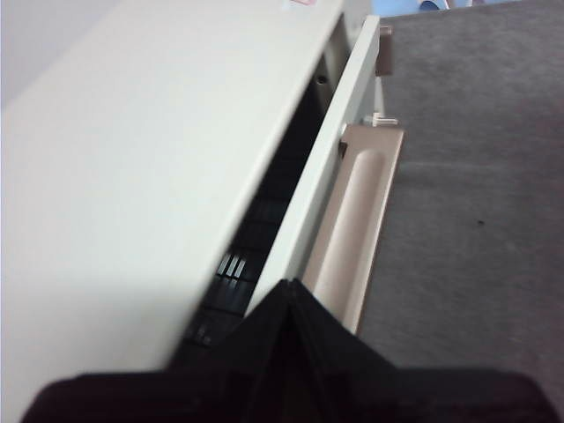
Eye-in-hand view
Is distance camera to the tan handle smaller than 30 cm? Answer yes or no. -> Yes.
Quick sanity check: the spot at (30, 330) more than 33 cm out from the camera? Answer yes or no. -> No.
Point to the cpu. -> No cpu in this image.
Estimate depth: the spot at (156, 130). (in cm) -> 19.3
